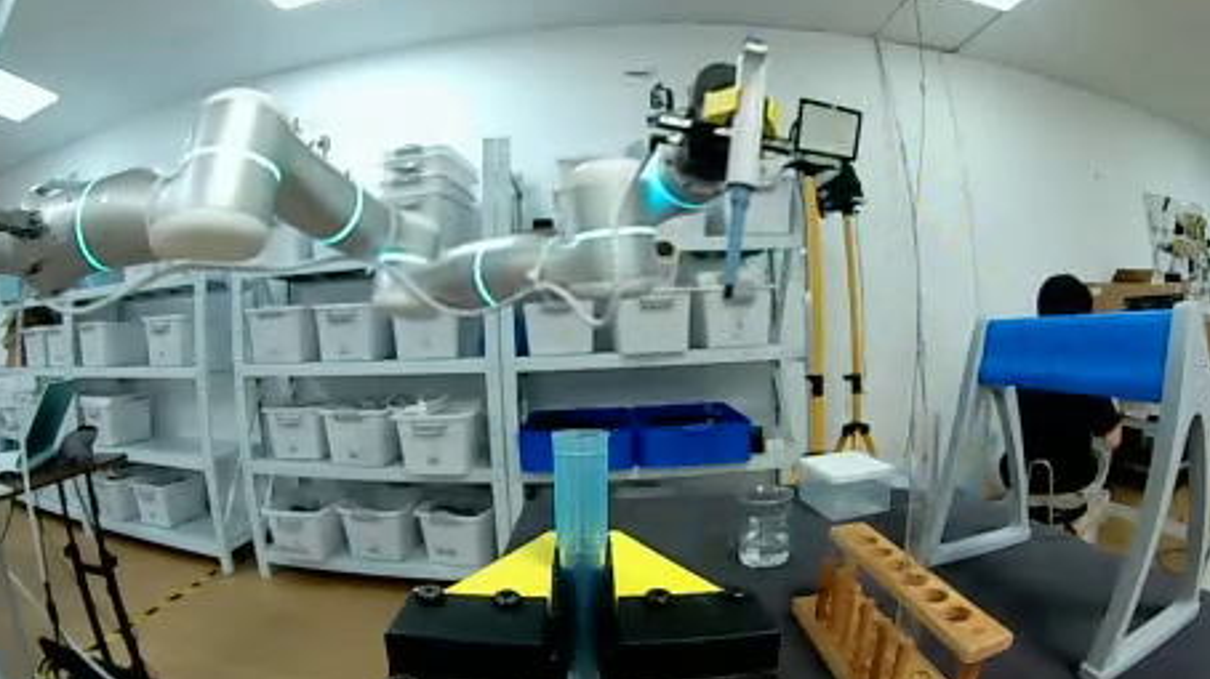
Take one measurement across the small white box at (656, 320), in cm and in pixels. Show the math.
True size ≈ 25.5 cm
Endpoints: (616, 320), (688, 320)
Apparent size = 688 - 616 = 72 px
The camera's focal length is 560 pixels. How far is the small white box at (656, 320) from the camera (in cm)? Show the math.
Depth = focal length × true size / apparent size = 560 × 25.5 / 72 = 198.3 cm
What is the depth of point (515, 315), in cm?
217.0
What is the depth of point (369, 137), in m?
2.62
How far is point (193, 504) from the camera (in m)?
2.38
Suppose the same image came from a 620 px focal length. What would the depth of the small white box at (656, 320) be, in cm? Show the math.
Depth = focal length × true size / apparent size = 620 × 25.5 / 72 = 219.6 cm
